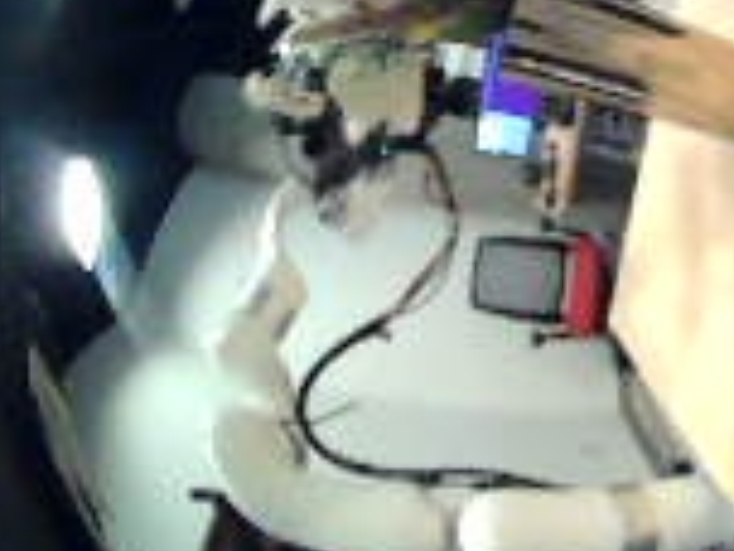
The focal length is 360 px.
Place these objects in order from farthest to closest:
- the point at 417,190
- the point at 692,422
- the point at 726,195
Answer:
1. the point at 417,190
2. the point at 692,422
3. the point at 726,195

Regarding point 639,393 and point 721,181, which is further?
point 639,393

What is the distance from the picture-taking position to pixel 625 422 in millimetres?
1762

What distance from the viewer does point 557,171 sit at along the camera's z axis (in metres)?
1.332

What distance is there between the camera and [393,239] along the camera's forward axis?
2.547m

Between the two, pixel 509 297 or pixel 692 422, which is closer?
pixel 692 422

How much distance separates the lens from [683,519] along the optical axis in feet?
0.866

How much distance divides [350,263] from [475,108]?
5.079 ft

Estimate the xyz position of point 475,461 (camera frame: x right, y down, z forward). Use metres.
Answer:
(0.431, 0.962, 1.872)

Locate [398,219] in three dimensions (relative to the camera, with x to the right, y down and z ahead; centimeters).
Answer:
(19.8, -35.4, 256.9)

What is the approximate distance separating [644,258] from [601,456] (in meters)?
1.759

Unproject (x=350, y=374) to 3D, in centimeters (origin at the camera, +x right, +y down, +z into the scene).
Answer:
(-12.7, 52.9, 225.7)

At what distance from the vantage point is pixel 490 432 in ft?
6.397

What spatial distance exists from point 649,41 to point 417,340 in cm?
217.7

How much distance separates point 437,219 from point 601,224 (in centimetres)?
111.3

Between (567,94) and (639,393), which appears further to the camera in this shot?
(639,393)

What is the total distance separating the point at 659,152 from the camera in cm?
43.3

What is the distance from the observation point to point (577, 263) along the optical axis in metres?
1.629

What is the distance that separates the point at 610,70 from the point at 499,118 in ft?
6.032

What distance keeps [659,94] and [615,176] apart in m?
2.198

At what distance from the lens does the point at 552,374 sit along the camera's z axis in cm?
203.8

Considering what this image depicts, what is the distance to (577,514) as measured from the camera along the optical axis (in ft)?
1.018

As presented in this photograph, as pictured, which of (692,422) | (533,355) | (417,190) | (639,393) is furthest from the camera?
(417,190)
